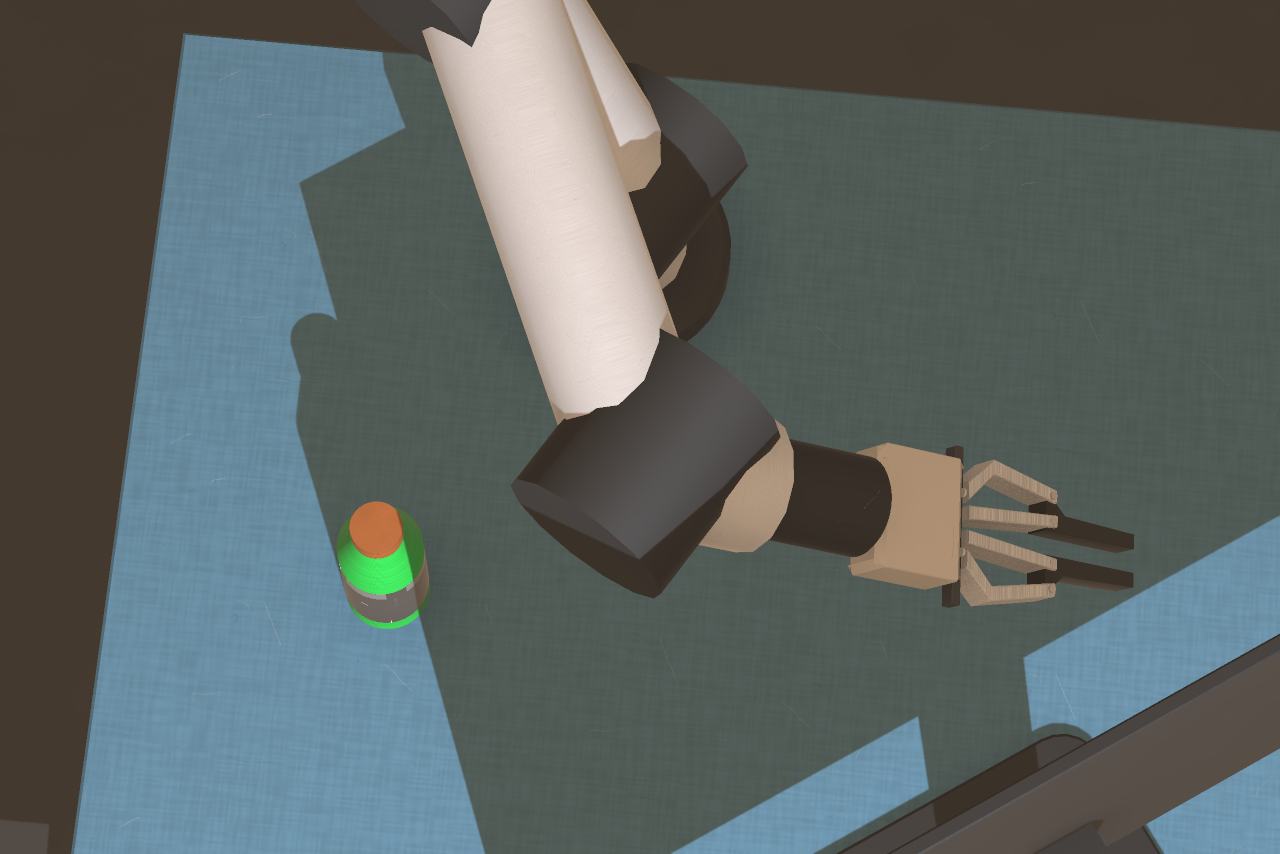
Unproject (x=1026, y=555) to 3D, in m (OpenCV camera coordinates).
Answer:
(0.217, 0.072, 2.278)

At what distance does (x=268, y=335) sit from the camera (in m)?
2.461

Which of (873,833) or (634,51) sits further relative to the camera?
(634,51)

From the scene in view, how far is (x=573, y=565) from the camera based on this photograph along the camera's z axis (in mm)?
2420

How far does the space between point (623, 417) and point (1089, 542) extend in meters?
0.343

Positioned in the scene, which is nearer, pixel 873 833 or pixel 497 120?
pixel 497 120

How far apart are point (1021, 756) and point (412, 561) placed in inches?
14.85

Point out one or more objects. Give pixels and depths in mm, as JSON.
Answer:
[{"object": "bottle", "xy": [383, 565], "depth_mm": 2304}]

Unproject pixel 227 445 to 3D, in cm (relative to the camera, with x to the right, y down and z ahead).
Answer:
(-24.8, 1.1, 244.0)

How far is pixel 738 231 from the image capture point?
8.149 ft

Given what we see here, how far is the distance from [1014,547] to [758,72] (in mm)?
1087

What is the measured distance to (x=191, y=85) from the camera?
2509 mm

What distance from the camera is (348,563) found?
7.592 ft

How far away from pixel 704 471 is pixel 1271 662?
13.41 inches

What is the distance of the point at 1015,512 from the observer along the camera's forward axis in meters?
2.279

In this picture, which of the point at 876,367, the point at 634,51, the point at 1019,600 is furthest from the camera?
the point at 634,51

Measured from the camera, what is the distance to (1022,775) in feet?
7.787

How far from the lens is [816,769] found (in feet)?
7.821
